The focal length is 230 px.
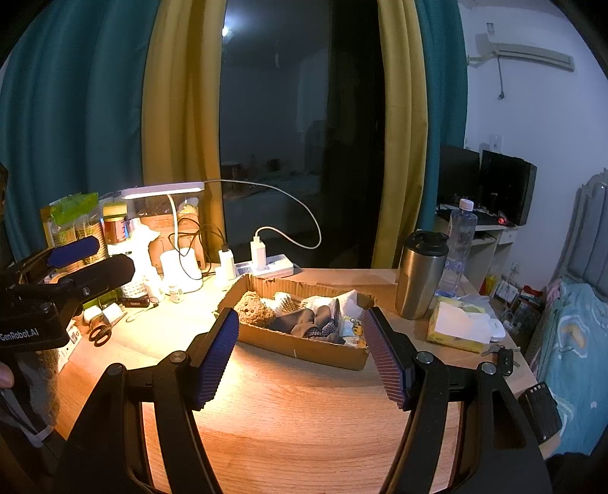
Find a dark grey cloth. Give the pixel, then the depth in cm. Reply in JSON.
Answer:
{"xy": [304, 323], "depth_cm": 34.5}

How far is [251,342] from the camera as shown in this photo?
0.370 m

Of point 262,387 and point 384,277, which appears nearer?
point 262,387

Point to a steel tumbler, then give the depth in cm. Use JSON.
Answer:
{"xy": [420, 277], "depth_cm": 37.6}

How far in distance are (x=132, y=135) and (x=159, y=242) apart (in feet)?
1.234

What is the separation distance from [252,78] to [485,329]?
1023mm

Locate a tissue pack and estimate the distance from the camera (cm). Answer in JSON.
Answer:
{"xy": [456, 327], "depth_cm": 32.4}

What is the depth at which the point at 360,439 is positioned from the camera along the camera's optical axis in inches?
8.67

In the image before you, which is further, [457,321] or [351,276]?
[351,276]

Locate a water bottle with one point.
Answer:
(460,243)

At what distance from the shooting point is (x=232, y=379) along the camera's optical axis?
31.1 centimetres

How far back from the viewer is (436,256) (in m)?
0.348

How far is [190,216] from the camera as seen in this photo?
20.25 inches

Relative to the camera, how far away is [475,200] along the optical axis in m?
1.306

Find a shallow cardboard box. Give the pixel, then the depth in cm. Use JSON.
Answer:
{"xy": [304, 348], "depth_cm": 32.7}

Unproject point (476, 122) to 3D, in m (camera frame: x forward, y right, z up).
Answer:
(1.287, 1.429, 1.026)

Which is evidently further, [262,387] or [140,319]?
[140,319]

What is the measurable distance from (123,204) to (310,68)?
90.6 cm

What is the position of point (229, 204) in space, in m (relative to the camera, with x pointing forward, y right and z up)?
(0.803, -0.253, 0.160)

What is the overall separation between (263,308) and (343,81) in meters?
1.030

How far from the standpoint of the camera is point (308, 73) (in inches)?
31.64

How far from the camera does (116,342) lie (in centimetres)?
33.0

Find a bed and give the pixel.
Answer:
(578, 342)
